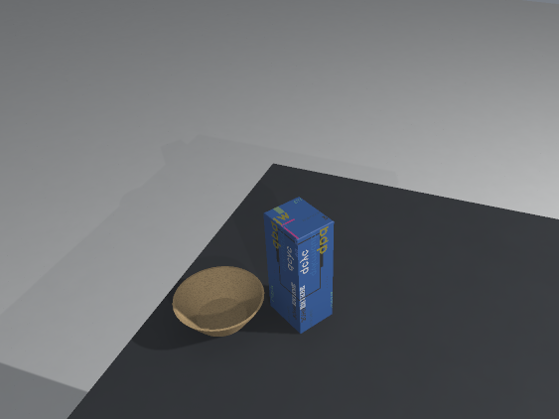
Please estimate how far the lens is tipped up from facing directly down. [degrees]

54°

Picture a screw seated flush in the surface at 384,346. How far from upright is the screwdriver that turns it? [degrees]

0°

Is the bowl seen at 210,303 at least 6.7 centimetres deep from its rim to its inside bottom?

no

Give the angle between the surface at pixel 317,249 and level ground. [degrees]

90°

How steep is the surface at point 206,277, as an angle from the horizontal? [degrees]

58°

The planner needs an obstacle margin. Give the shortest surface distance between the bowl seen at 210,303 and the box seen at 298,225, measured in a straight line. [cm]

0.8 centimetres

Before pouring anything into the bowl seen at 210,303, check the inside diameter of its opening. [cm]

10.7 centimetres

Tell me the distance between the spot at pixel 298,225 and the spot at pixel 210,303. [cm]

19.3 centimetres

